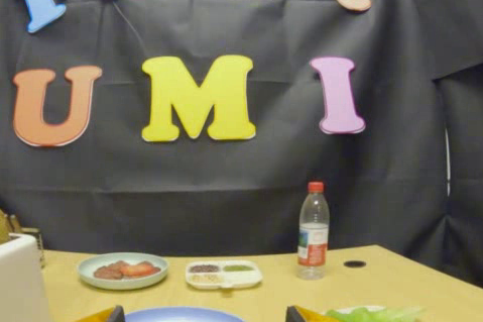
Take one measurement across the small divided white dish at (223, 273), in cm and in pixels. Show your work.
Physical span ≈ 16.3 cm
Edges: (184, 277), (261, 273)
Span in the image = √((261 − 184)² + (277 − 273)²) = 77 px
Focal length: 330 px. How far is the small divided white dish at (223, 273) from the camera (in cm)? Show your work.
Depth = focal length × physical span / span in the image = 330 × 16.3 / 77 = 69.9 cm
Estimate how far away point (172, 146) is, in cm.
100.3
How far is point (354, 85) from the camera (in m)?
1.037
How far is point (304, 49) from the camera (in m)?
1.050
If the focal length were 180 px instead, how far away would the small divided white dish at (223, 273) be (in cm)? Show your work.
Depth = focal length × physical span / span in the image = 180 × 16.3 / 77 = 38.1 cm
